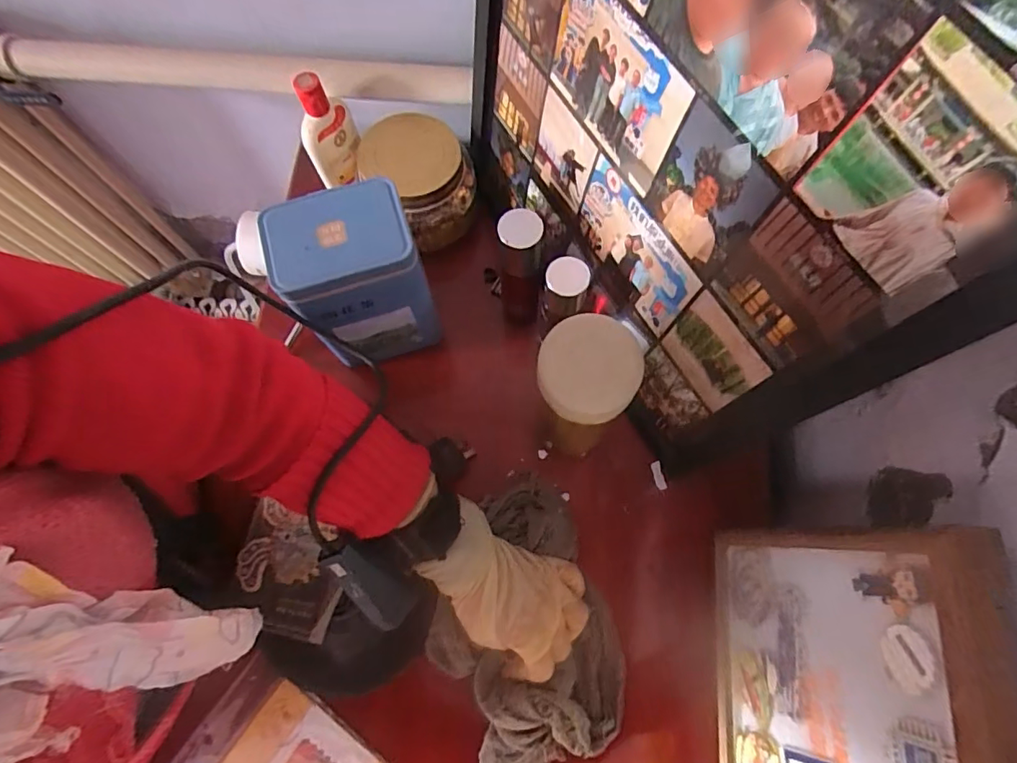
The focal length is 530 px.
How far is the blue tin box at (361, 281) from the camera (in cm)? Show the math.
Edges: (320, 190), (373, 360)
Real size ≈ 15.1 cm
Apparent size = sqrt((373 - 320)^2 + (360 - 190)^2) = 178 px
Depth = focal length * real size / apparent size = 530 * 15.1 / 178 = 45.0 cm
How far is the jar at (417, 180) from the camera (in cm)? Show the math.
Edges: (373, 124), (464, 236)
Real size ≈ 14.2 cm
Apparent size = sqrt((464 - 373)^2 + (236 - 124)^2) = 144 px
Depth = focal length * real size / apparent size = 530 * 14.2 / 144 = 52.3 cm
